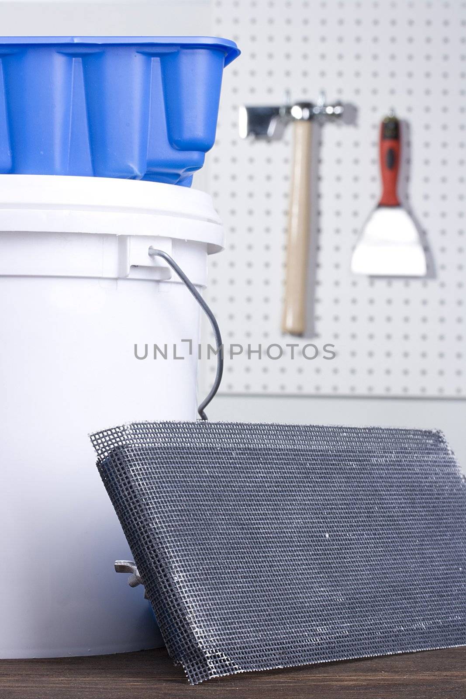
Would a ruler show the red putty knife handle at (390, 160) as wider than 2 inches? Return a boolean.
false
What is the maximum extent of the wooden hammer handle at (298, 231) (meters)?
around 0.292 meters
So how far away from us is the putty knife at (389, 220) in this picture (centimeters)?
around 162.6 centimeters
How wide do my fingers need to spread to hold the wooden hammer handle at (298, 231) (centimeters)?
around 2.6 centimeters
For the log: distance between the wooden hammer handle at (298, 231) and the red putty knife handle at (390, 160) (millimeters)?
around 156 millimeters
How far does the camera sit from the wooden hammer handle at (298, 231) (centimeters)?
around 162.6 centimeters
